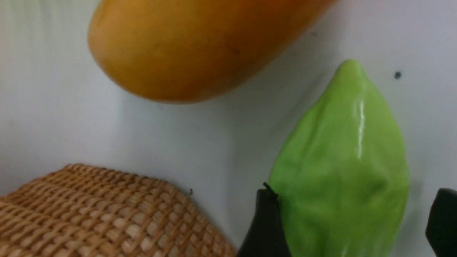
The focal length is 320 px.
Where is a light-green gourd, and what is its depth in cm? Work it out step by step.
Pixel: (342, 160)
Endpoints: (277, 158), (405, 158)
Apparent size = 405 - 277 = 128 px
True size ≈ 4.4 cm
Depth = focal length × true size / apparent size = 320 × 4.4 / 128 = 11.0 cm
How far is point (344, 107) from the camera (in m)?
0.11
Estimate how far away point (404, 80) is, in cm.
12.0
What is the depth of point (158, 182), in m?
0.18
